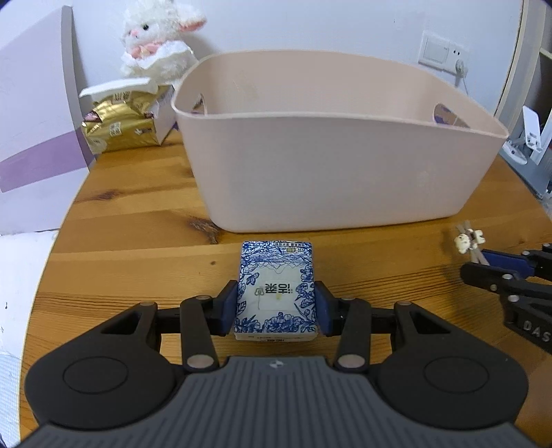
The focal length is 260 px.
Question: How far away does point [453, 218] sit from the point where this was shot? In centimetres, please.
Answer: 24.7 centimetres from the camera.

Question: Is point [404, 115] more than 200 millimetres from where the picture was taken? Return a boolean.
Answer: True

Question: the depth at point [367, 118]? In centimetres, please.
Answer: Depth: 13.1 centimetres.

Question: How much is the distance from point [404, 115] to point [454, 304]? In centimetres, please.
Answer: I'd say 27.4 centimetres.

